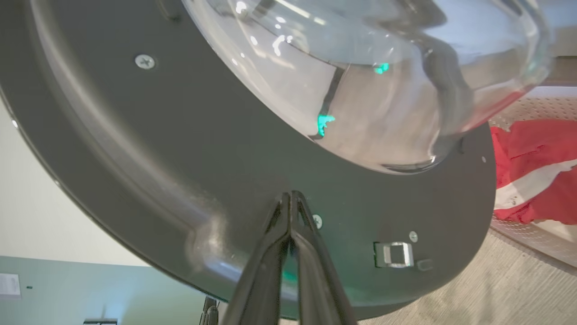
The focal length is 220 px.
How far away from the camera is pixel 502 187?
13.90 inches

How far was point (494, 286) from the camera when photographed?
41.6 centimetres

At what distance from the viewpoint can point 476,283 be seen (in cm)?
44.4

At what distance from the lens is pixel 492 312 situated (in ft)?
1.337

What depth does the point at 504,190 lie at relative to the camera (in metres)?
0.348

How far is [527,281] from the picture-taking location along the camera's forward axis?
1.227 feet

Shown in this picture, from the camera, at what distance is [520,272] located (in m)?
0.385

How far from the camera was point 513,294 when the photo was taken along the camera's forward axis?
1.269 ft

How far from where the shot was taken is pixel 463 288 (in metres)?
0.462
